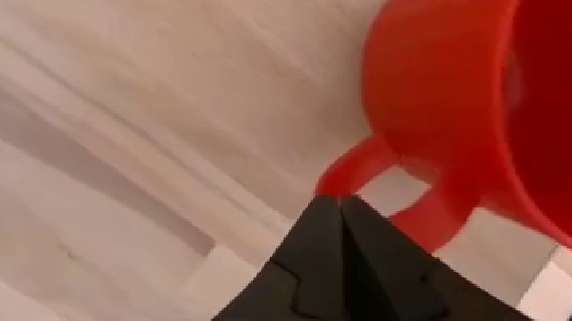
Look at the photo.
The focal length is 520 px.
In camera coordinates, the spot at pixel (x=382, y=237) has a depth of 8.5cm.
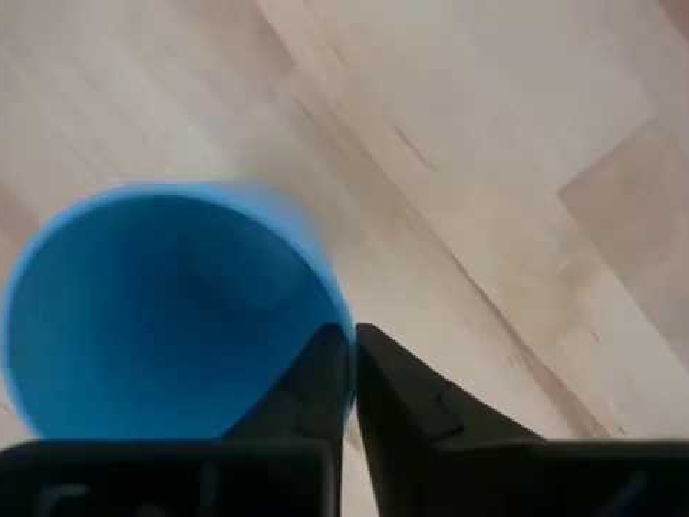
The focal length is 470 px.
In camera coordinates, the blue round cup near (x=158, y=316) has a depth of 15.5cm.
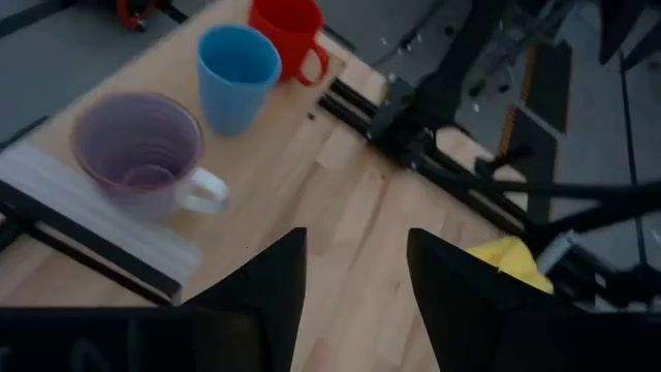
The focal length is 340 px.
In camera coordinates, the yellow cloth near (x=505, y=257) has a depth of 61.2cm.
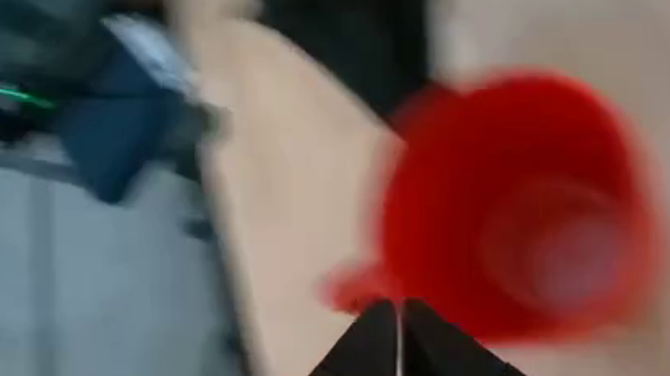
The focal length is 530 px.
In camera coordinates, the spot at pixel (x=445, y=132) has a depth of 18.5cm.
